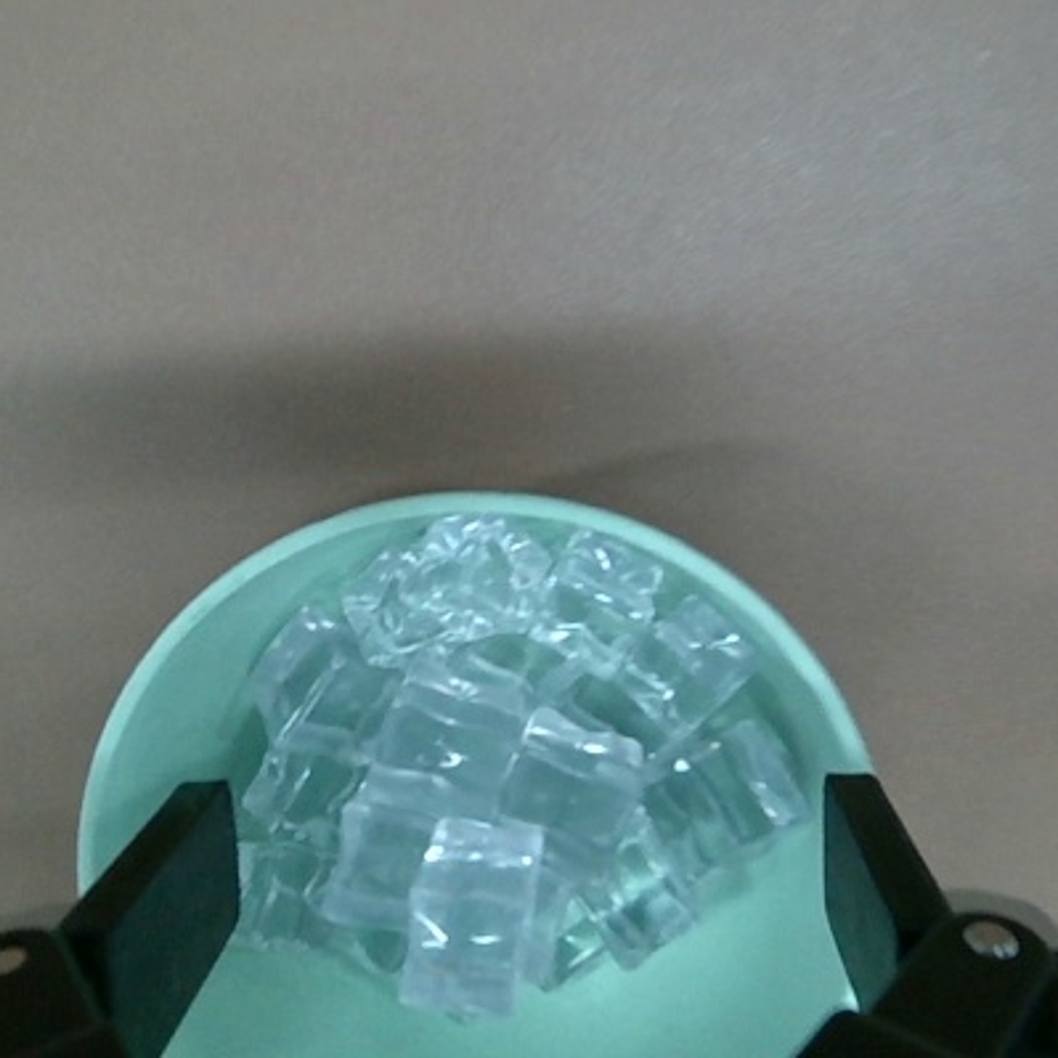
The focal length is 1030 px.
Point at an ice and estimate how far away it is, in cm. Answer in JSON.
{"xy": [475, 886], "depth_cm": 19.9}
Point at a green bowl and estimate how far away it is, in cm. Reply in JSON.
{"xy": [754, 979], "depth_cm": 19.2}
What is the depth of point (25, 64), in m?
0.20
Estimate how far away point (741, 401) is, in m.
0.21
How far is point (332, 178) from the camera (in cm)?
20.8
